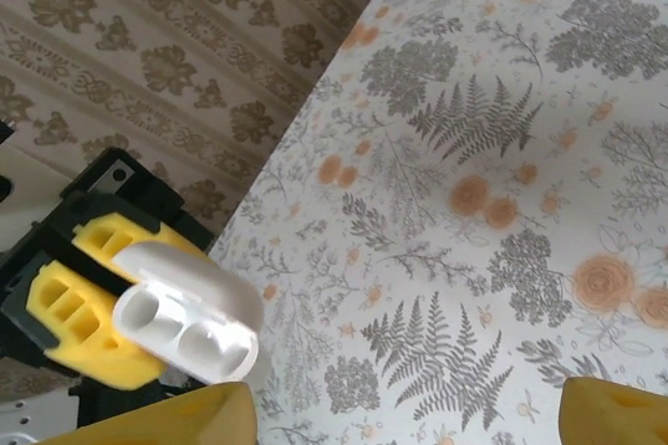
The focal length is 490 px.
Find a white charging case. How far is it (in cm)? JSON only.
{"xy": [192, 313], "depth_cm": 16.7}
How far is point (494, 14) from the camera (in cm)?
52.1
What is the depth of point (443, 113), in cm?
51.0
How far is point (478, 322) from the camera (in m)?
0.389
